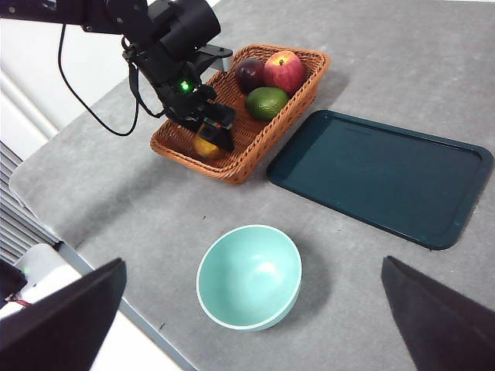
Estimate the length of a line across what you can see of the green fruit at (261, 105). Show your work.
Physical span ≈ 6.2 cm
Opposite edges: (251, 116), (278, 88)
Apparent span = √((278 - 251)² + (116 - 88)²) = 39 px
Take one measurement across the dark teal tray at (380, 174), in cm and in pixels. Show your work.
Physical span ≈ 26.9 cm
Opposite edges: (294, 132), (475, 206)
Apparent span = √((475 - 294)² + (206 - 132)²) = 196 px
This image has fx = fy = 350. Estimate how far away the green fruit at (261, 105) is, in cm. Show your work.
Depth = focal length × physical span / apparent span = 350 × 6.2 / 39 = 55.6 cm
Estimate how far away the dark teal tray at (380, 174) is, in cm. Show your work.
Depth = focal length × physical span / apparent span = 350 × 26.9 / 196 = 48.0 cm
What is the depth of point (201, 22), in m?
0.422
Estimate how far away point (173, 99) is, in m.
0.463
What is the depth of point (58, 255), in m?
0.556
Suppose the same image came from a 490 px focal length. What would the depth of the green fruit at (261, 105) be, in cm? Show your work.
Depth = focal length × physical span / apparent span = 490 × 6.2 / 39 = 77.9 cm
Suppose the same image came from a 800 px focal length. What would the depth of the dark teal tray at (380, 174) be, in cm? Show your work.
Depth = focal length × physical span / apparent span = 800 × 26.9 / 196 = 109.8 cm
